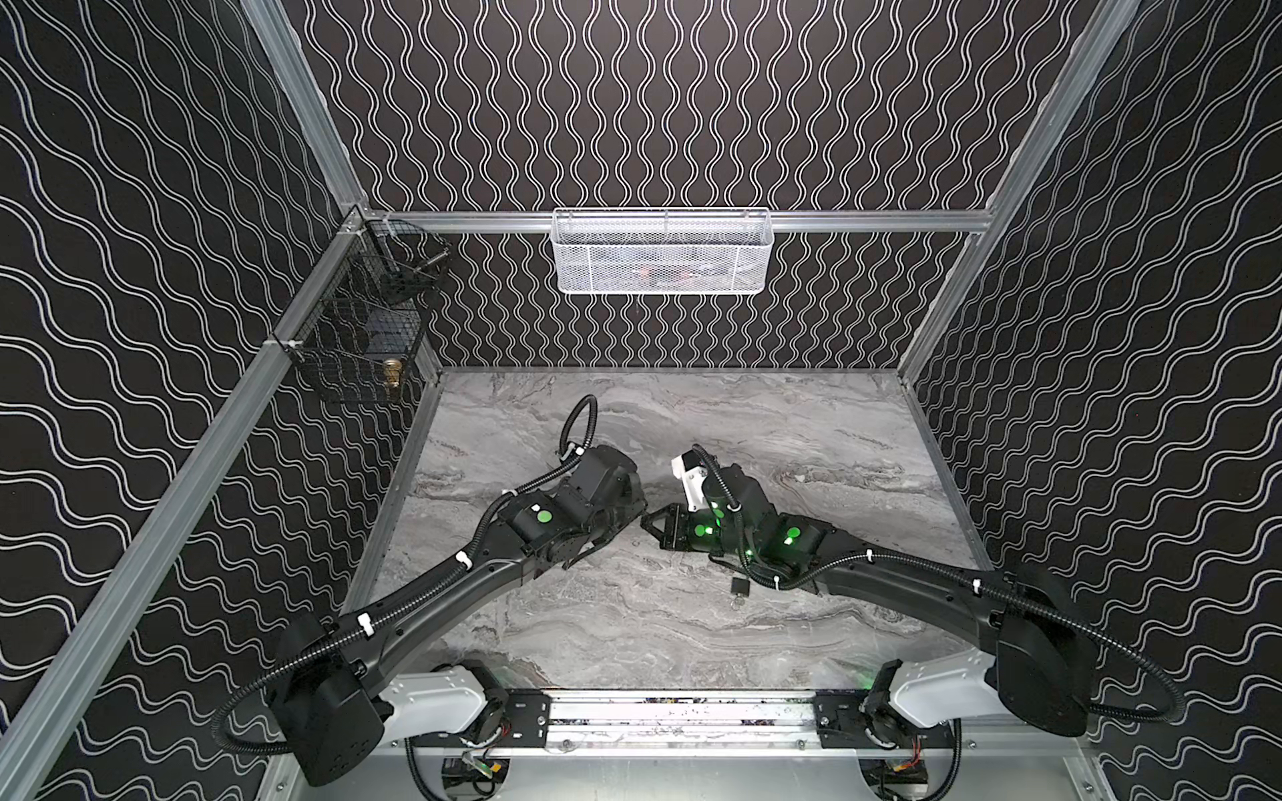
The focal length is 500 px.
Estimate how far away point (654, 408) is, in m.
1.146
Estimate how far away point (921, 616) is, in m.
0.494
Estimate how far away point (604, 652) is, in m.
0.825
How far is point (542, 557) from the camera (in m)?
0.529
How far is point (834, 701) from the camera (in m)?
0.772
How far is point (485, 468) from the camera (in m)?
1.052
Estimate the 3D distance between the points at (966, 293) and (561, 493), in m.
0.970
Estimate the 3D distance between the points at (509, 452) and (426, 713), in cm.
59.6
